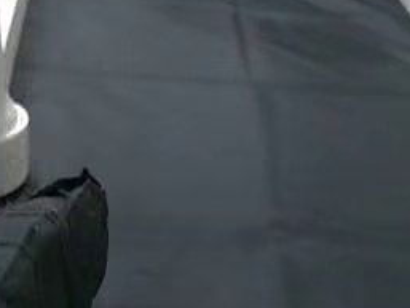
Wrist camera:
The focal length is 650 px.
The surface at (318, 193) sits 38.6 cm from the camera.
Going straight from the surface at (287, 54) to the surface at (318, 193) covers 23.0 cm.
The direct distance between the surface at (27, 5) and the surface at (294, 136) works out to 33.3 cm.
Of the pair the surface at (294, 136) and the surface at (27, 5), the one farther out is the surface at (27, 5).
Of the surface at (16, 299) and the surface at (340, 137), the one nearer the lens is the surface at (16, 299).
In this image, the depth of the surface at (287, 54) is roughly 58.5 cm.
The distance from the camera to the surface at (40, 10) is 63.3 cm.
